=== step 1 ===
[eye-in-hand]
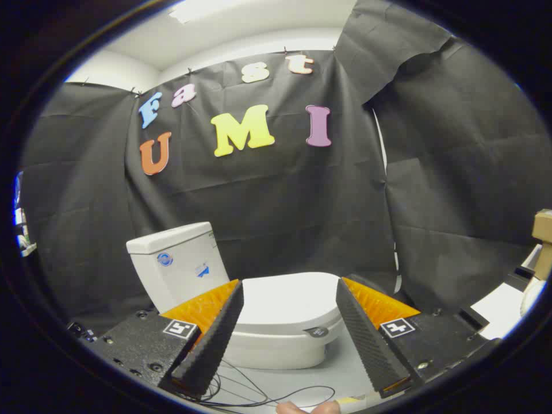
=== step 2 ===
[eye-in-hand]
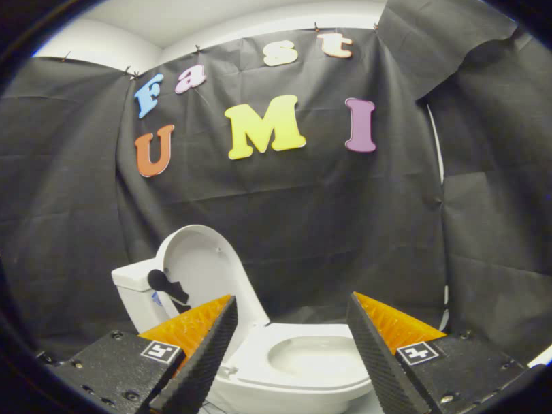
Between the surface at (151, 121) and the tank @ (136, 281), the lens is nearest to the tank @ (136, 281).
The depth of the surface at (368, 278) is 1.016 m.
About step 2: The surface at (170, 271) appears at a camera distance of 0.439 m.
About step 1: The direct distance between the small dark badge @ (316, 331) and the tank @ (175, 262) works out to 0.456 m.
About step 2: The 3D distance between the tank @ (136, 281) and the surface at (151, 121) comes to 1.325 m.
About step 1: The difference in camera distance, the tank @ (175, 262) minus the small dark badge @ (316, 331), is 0.142 m.
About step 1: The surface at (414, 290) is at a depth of 0.693 m.
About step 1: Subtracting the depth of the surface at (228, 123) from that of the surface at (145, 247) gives -0.674 m.
